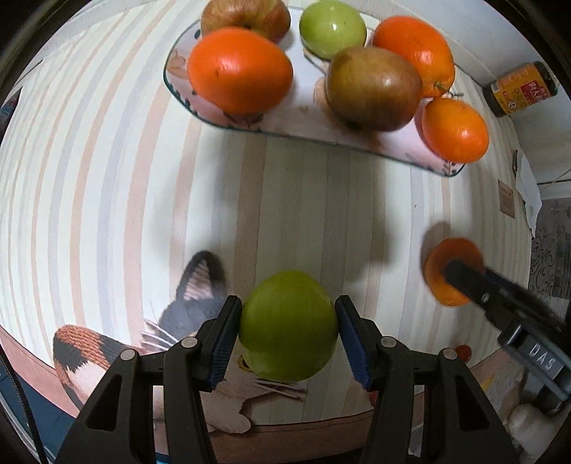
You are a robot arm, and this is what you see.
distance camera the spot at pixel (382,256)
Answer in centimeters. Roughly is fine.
15 cm
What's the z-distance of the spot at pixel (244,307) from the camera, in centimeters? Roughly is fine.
10 cm
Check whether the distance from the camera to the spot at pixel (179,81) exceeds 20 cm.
No
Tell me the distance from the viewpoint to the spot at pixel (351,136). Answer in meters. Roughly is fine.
0.14 m
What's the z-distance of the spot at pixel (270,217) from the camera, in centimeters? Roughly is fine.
14 cm
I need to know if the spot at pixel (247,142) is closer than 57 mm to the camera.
No
